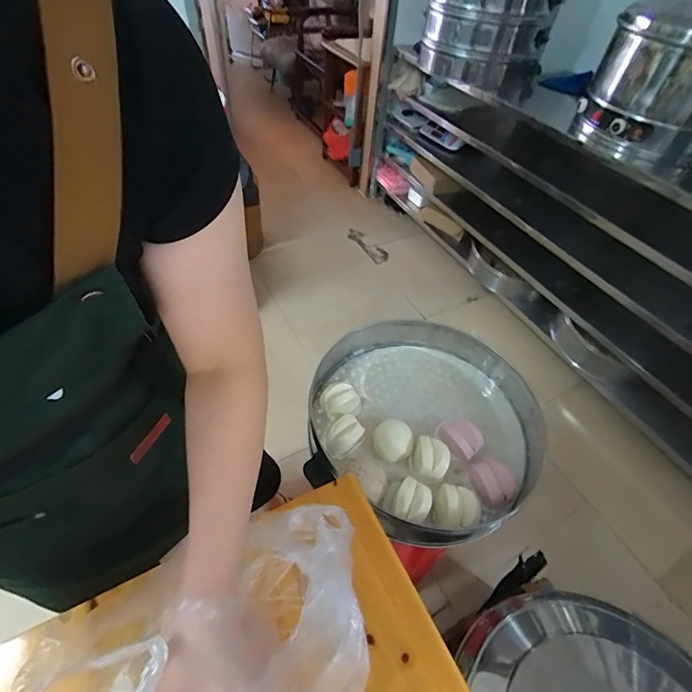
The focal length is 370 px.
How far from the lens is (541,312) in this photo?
1612 millimetres

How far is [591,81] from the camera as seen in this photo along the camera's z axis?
1429 mm

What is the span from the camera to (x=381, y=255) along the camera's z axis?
7.130ft

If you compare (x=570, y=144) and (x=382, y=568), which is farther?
(x=570, y=144)

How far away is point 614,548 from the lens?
112.2cm

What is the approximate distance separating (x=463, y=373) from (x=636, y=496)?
0.882 meters

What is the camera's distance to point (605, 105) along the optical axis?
1.180 metres

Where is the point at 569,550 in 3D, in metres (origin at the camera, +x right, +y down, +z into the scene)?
(0.683, 0.626, 1.143)

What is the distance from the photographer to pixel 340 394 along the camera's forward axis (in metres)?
0.866

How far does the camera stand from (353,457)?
0.815 meters

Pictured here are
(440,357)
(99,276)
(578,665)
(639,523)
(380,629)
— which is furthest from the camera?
(639,523)

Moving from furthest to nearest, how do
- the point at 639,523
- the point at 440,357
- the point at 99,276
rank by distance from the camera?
the point at 639,523 > the point at 440,357 > the point at 99,276

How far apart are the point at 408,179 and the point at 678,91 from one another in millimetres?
1383

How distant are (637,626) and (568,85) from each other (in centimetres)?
185.4

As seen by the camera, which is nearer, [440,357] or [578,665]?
[578,665]

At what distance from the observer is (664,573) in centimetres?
115.4

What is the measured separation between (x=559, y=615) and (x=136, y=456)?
0.836 meters

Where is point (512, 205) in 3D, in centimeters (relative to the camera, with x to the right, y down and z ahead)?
(73.7, -62.4, 165.8)

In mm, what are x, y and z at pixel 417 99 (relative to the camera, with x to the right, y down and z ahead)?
(392, -1359, 2061)

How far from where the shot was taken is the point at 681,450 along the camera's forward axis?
1.298 m

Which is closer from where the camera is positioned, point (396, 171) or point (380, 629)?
point (380, 629)

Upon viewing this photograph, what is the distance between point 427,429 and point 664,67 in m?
1.208

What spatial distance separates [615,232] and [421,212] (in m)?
1.149
